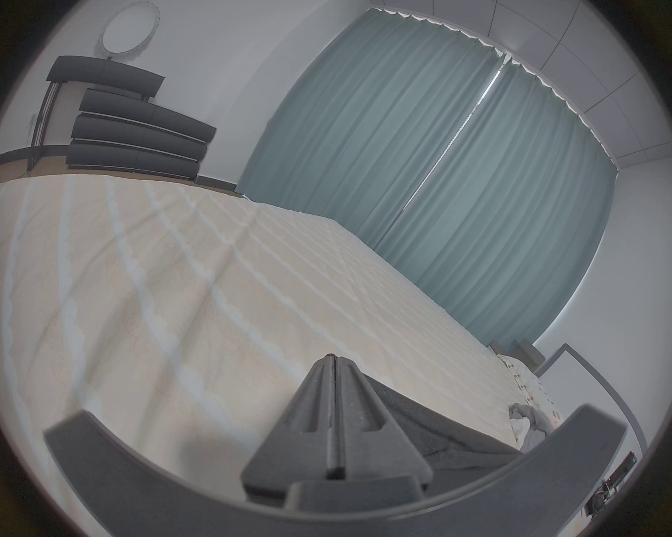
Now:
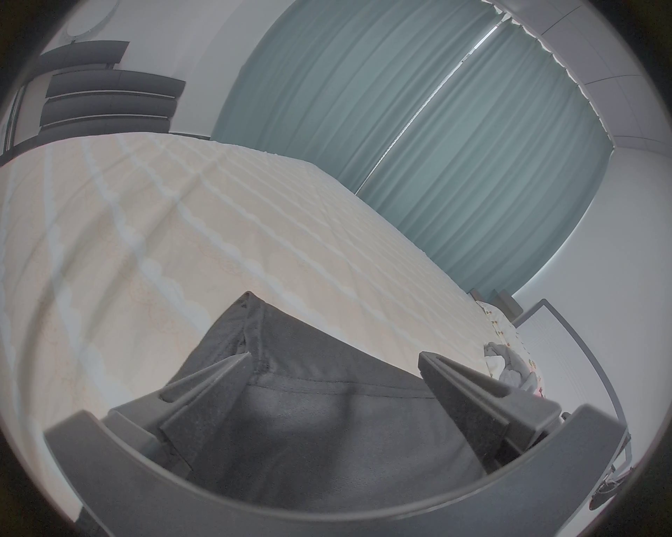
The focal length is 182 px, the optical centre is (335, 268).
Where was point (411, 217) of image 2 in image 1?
[429, 272]
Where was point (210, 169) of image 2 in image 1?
[242, 237]
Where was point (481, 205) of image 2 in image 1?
[498, 255]
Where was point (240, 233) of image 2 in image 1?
[278, 325]
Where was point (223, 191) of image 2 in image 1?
[257, 268]
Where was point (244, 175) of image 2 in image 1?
[276, 244]
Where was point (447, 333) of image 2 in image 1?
[475, 404]
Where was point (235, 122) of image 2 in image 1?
[261, 172]
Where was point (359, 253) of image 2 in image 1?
[390, 330]
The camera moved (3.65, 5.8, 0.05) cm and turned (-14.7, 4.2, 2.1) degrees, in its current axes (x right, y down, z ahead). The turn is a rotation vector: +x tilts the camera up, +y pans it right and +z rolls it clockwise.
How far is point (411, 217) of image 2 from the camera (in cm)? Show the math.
Same point in image 1: (429, 272)
Lens distortion: too large to triangulate
Estimated depth ≈ 128.1 cm
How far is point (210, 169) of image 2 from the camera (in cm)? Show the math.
Same point in image 1: (242, 237)
Lens distortion: too large to triangulate
Estimated depth ≈ 26.3 cm
